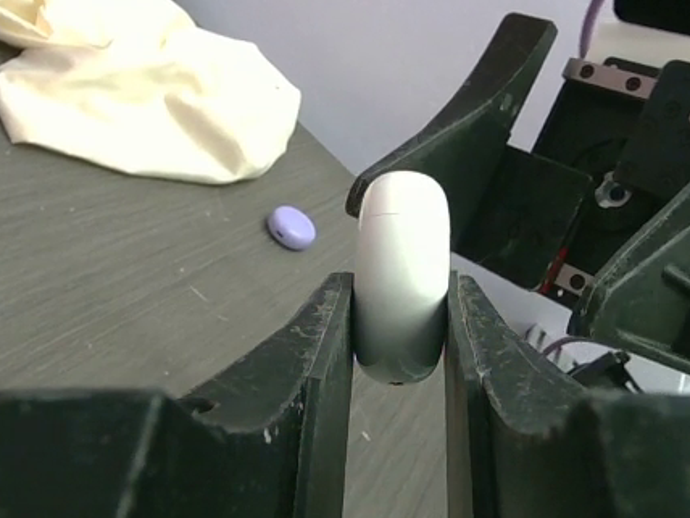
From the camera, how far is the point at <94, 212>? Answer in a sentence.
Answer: As far as I can tell, the point at <94, 212> is 495 mm from the camera.
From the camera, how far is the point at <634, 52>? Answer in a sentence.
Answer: As far as I can tell, the point at <634, 52> is 238 mm from the camera.
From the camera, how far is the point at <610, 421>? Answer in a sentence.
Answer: As far as I can tell, the point at <610, 421> is 38 mm from the camera.
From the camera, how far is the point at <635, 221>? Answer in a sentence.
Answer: As far as I can tell, the point at <635, 221> is 224 mm from the camera.
